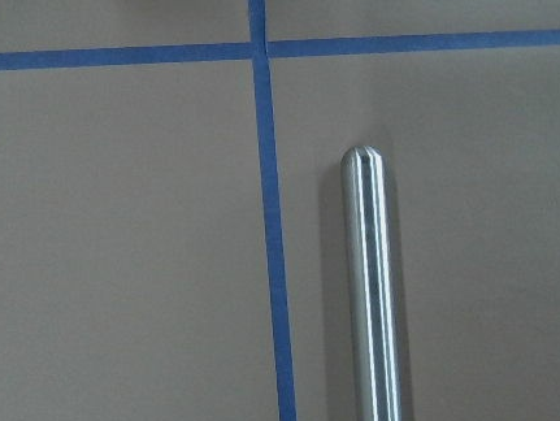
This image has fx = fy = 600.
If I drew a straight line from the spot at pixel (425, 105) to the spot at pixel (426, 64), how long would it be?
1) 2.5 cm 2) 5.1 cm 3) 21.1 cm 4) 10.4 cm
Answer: 1)
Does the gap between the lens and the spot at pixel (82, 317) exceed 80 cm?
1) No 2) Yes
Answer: 1)
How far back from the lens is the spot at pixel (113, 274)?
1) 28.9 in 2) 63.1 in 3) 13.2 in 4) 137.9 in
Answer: 3)
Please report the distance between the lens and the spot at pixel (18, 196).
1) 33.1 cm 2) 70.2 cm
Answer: 1)
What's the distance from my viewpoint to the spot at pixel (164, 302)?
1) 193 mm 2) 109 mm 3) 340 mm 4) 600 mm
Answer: 3)
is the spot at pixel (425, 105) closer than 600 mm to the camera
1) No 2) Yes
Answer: 2)
